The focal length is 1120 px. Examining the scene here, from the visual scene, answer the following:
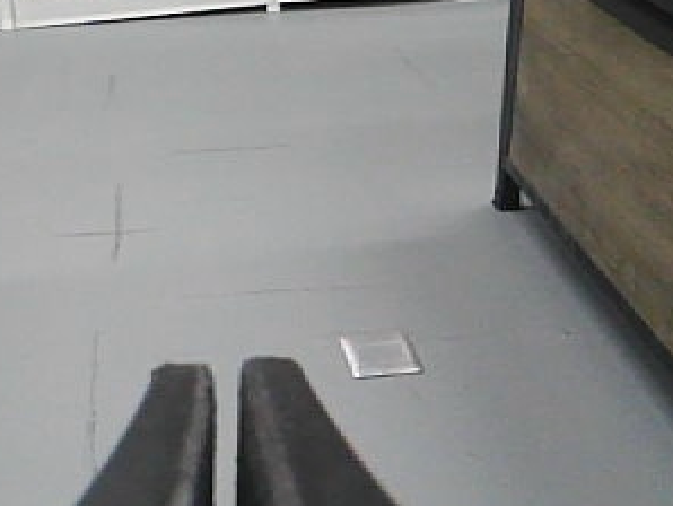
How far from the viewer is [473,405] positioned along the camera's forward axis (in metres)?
1.769

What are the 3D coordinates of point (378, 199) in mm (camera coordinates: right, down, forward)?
(89, -115, 2429)

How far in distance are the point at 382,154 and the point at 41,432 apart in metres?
1.221

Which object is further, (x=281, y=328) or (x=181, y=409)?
(x=281, y=328)

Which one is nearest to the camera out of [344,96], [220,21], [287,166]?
[287,166]

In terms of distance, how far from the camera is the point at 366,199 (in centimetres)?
242.9

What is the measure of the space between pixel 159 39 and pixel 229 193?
3.942ft

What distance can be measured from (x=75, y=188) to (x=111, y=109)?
50.6 cm

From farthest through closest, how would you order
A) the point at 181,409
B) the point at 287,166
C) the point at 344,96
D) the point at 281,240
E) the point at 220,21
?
the point at 220,21 → the point at 344,96 → the point at 287,166 → the point at 281,240 → the point at 181,409

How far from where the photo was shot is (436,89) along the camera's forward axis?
3.043 m

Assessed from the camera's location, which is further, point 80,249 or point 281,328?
point 80,249

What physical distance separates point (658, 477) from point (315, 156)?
1.251 metres

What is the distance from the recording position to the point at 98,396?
70.00 inches

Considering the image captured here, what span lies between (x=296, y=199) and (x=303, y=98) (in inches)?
25.45

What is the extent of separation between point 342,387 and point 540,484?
353mm

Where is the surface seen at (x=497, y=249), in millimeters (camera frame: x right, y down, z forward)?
(309, -8, 2216)

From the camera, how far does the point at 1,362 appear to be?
6.095ft

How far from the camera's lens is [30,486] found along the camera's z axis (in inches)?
62.36

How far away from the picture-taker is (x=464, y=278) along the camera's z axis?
6.948 ft

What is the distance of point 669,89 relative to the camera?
5.165ft

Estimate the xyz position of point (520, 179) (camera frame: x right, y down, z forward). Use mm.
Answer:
(356, -145, 2231)

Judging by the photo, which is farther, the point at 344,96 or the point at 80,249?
the point at 344,96

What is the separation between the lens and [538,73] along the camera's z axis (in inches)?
81.65
